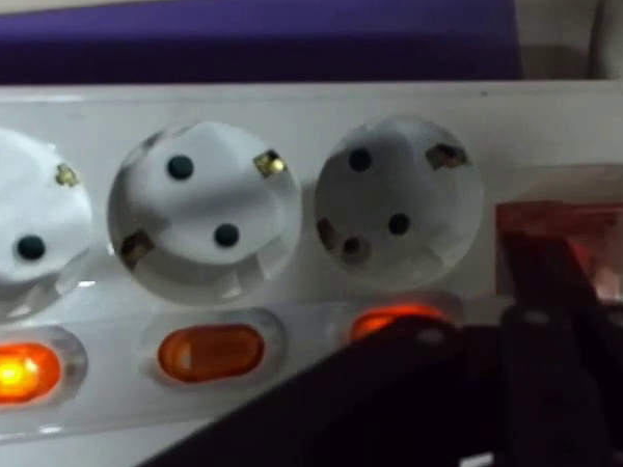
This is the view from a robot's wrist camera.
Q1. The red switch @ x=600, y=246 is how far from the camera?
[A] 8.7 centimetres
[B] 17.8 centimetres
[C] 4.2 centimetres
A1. [B] 17.8 centimetres

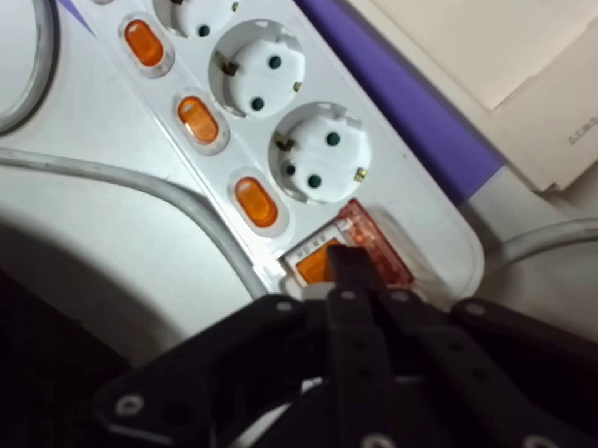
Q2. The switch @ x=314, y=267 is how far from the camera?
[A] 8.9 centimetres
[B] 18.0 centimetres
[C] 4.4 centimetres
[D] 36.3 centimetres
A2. [B] 18.0 centimetres

